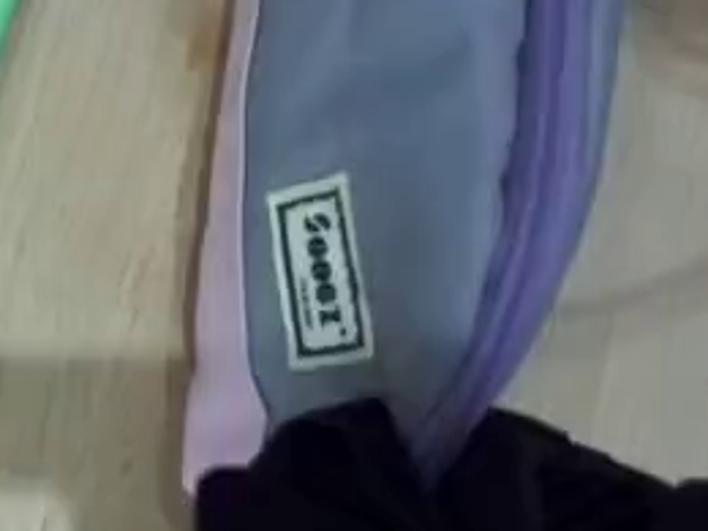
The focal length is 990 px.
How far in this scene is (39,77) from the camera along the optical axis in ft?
0.844

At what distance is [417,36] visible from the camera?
0.211 m

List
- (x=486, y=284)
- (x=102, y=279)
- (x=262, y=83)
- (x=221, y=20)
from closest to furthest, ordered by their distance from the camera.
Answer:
(x=486, y=284)
(x=262, y=83)
(x=102, y=279)
(x=221, y=20)

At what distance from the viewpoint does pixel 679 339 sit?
29.9cm

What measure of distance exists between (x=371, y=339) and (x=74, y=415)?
0.085 meters

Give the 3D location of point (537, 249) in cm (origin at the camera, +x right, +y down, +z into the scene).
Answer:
(3.4, -0.3, 19.7)

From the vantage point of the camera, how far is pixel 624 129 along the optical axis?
0.308 metres

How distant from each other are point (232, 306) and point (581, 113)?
8.8 cm

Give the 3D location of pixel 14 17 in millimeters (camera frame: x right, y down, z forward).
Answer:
(-90, -66, 258)

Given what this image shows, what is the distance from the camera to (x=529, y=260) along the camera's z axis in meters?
0.197

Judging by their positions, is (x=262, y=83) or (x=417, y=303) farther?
(x=262, y=83)

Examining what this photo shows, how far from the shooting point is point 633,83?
31.3 cm

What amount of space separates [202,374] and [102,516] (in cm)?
4.4

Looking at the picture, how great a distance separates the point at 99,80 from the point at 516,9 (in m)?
0.112

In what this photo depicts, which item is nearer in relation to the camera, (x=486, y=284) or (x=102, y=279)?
(x=486, y=284)

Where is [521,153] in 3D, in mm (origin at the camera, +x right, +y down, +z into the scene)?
(31, -21, 202)

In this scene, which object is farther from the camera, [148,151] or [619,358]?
[619,358]

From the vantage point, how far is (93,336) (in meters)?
0.247

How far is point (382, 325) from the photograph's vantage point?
0.672 ft

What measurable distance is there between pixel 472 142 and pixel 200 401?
9.0 cm

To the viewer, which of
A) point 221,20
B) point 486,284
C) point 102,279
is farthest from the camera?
point 221,20

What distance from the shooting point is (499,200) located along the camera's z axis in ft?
0.659

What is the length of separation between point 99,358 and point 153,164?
54 mm
